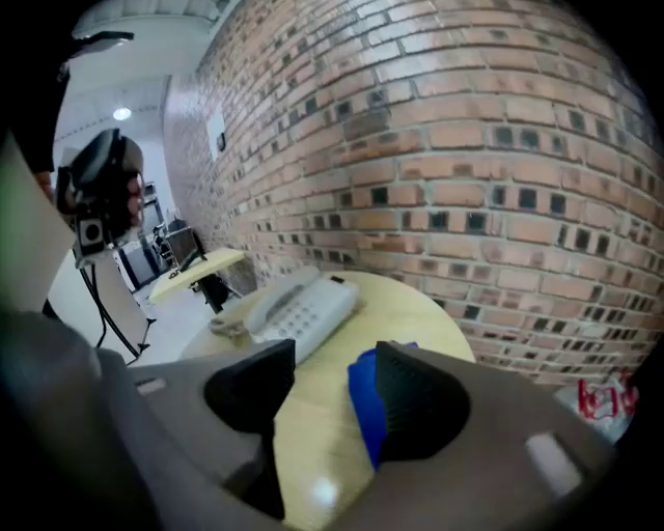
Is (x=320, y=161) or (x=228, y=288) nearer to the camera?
(x=320, y=161)

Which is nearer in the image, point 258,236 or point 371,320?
point 371,320

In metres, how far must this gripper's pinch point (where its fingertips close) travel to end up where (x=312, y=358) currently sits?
0.18

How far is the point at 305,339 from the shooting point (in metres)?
0.24

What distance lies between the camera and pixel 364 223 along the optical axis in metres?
0.43

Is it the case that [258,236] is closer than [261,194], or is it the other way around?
[261,194]

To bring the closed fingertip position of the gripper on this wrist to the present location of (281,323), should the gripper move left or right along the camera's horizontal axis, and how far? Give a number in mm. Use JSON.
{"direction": "left", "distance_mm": 93}

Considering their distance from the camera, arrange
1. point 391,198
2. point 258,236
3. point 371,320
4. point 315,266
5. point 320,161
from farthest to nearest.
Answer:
point 258,236, point 315,266, point 320,161, point 391,198, point 371,320

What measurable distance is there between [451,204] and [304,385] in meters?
0.44

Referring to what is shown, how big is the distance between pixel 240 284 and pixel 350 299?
1.57 meters

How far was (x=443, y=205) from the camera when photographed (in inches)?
11.51

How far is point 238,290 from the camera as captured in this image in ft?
5.54

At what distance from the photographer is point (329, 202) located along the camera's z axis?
18.19 inches

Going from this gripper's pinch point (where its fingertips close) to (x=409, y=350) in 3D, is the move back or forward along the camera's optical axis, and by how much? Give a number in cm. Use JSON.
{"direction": "back", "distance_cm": 3.6}

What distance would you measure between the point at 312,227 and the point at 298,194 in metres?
0.13

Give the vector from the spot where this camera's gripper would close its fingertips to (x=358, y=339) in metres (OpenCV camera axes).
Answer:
(0.052, 0.085, 0.161)

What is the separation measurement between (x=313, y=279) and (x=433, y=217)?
1.019ft

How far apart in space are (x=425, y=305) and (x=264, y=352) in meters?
0.34

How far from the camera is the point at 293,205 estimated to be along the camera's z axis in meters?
0.56

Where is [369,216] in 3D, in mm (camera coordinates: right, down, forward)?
(97, -128, 407)

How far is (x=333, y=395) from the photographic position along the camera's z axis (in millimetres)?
185

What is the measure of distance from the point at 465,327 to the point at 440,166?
438mm

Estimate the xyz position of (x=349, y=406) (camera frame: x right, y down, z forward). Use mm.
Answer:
(21, 193, 169)

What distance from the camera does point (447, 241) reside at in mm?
318

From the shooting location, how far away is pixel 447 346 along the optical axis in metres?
0.21

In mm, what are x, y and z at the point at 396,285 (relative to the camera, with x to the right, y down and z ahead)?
(166, 58, 393)

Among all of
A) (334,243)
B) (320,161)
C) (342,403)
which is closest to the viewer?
(342,403)
